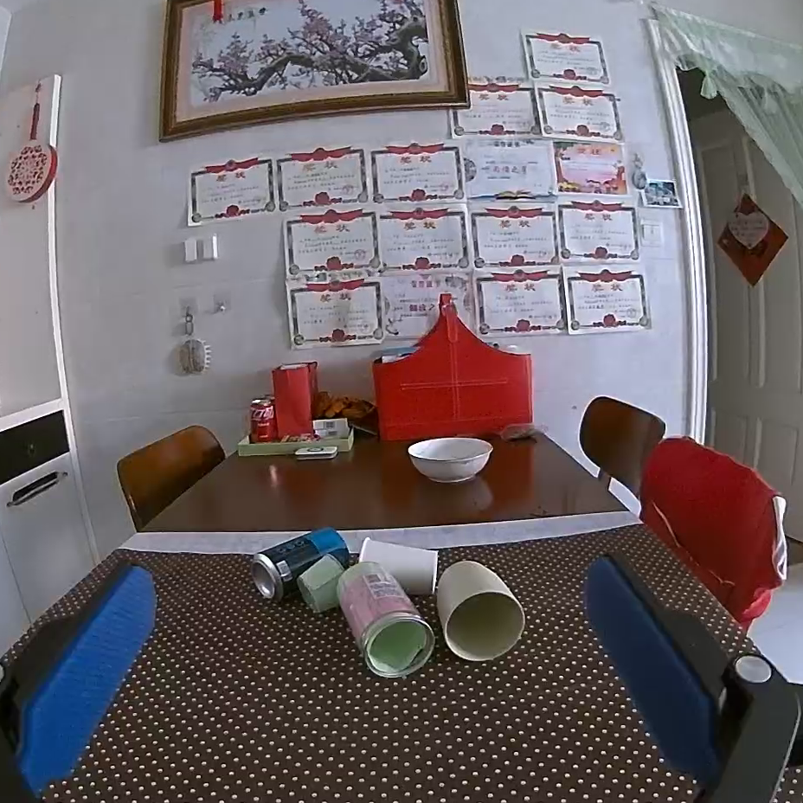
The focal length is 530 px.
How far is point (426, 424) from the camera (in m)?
1.403
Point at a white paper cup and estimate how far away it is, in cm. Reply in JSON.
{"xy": [480, 615], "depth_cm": 50.5}
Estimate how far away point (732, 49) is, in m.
1.257
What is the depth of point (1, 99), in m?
1.449
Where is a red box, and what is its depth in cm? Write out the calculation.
Position in the image: (456, 385)
Edge pixels: (373, 371), (530, 359)
Span in the image = √((530 - 373)² + (371 - 359)²) = 157 px
Physical span ≈ 41.6 cm
Depth = focal length × physical span / span in the image = 530 × 41.6 / 157 = 140.4 cm
